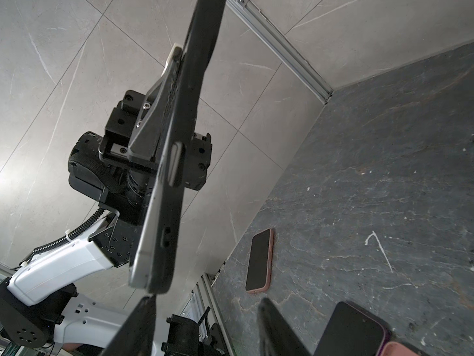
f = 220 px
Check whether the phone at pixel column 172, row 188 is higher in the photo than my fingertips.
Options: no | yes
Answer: yes
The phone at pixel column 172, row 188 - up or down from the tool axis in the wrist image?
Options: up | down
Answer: up
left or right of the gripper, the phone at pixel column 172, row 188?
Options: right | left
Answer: left
